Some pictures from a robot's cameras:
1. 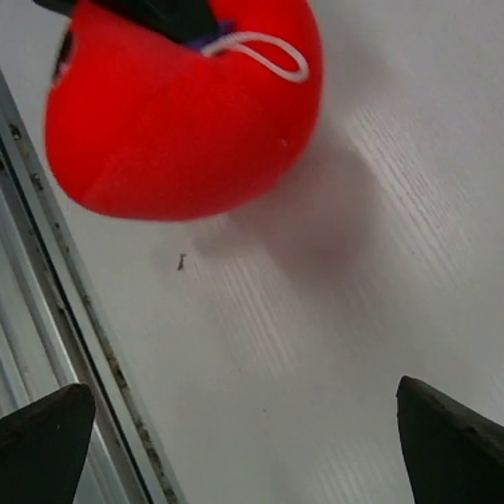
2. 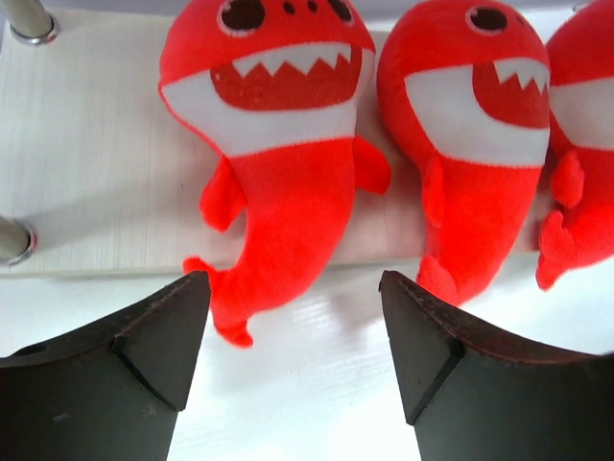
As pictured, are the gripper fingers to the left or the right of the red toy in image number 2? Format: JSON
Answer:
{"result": "left"}
